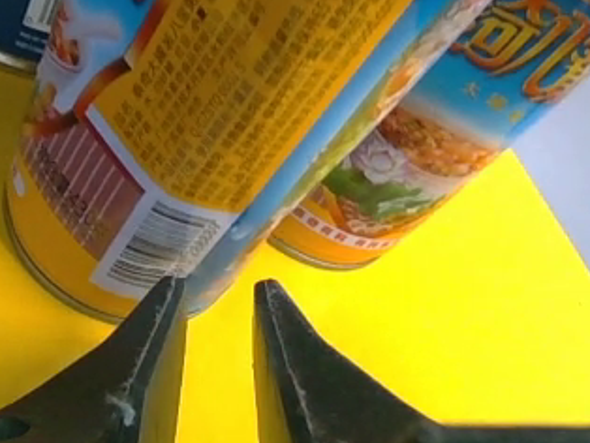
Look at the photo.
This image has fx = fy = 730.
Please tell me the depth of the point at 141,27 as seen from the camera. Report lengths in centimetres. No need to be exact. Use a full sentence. Looking through the camera, the point at 141,27 is about 12 centimetres away.
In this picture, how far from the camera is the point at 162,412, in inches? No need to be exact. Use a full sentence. From the lens, the point at 162,412 is about 4 inches away.
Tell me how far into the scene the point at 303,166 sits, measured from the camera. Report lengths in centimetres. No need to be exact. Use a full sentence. The estimated depth of the point at 303,166 from the camera is 13 centimetres.
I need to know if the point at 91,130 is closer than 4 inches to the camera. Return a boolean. false
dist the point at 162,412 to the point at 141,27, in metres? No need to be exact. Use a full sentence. As the crow flies, the point at 162,412 to the point at 141,27 is 0.06 metres.
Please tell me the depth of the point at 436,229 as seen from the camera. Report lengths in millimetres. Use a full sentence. The point at 436,229 lies at roughly 254 millimetres from the camera.
